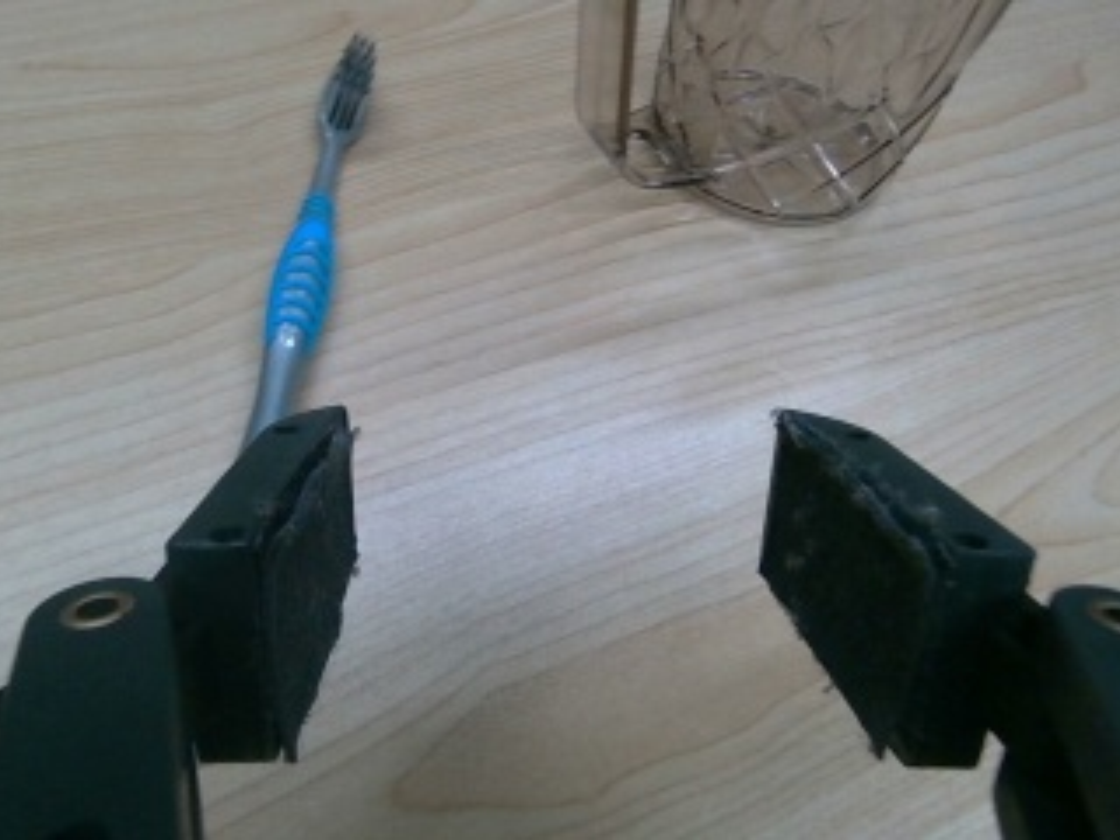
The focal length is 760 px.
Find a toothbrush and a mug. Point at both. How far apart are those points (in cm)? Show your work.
Toothbrush: pixel (306, 292), depth: about 16.9 cm
Mug: pixel (778, 96), depth: about 17.4 cm
Difference across the image: about 11.7 cm
Depth difference = 17.4 - 16.9 = 0.5 cm
Distance = sqrt(difference across the image^2 + depth difference^2) = sqrt(11.7^2 + 0.5^2) = 11.7 cm
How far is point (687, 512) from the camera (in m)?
0.158
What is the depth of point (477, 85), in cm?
23.0
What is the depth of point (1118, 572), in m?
0.157
